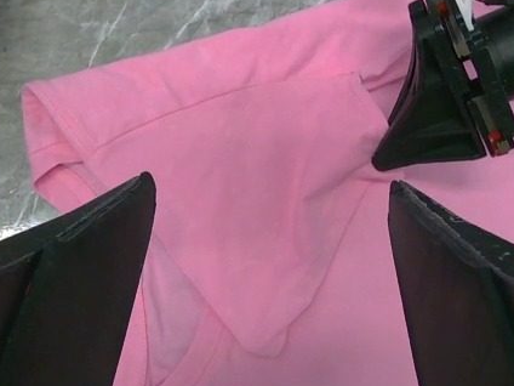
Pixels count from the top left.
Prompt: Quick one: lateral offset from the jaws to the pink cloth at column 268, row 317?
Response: 8 millimetres left

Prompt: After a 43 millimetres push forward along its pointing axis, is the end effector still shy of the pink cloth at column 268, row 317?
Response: Nope

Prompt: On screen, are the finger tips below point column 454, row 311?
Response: Nope

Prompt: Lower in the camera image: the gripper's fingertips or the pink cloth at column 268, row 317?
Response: The pink cloth at column 268, row 317

